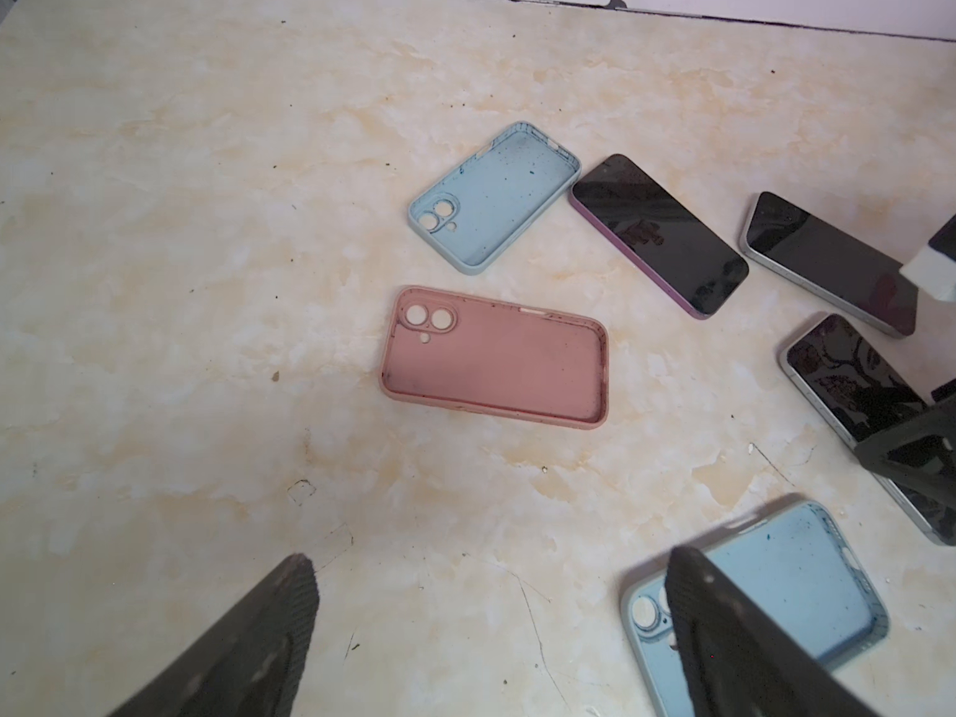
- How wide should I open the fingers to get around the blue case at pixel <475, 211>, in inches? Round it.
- ~3 in.
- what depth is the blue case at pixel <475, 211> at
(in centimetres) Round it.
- ~33 cm.
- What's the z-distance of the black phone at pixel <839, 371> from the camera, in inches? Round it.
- ~12 in.
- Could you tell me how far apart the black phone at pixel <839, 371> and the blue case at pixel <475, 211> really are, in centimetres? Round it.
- ~29 cm.
